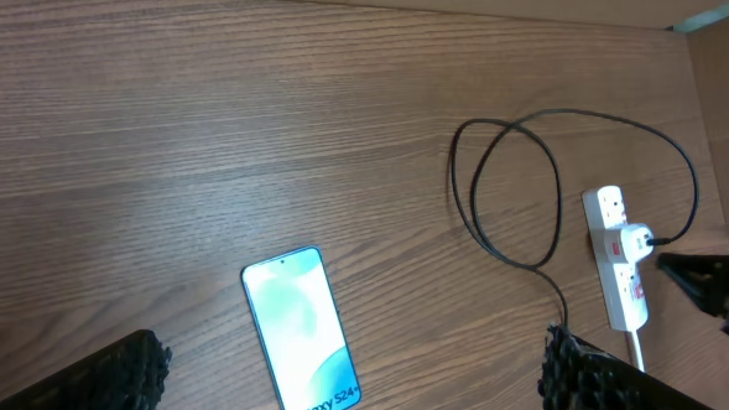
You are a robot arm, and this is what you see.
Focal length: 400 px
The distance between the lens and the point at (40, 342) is 28.6 centimeters.
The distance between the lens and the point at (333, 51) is 42.7 centimeters.
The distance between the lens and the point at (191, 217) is 34.3 centimeters.
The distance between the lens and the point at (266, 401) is 35.4 centimeters.
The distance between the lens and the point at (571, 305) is 55.2 centimeters.
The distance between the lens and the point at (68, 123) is 31.0 centimeters.
